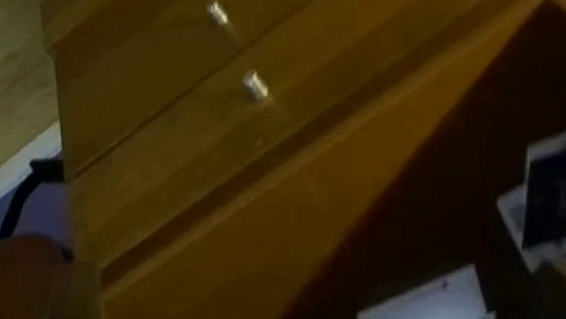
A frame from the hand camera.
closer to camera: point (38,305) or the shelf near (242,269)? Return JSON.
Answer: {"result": "shelf near (242,269)"}
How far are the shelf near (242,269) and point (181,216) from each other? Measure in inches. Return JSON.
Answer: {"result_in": 2.3}
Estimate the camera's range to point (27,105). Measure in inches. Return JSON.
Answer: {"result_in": 63.9}
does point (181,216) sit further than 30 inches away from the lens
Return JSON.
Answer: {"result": false}
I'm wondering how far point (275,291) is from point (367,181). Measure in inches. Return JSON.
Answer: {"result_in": 4.1}
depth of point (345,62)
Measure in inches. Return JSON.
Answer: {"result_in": 21.1}
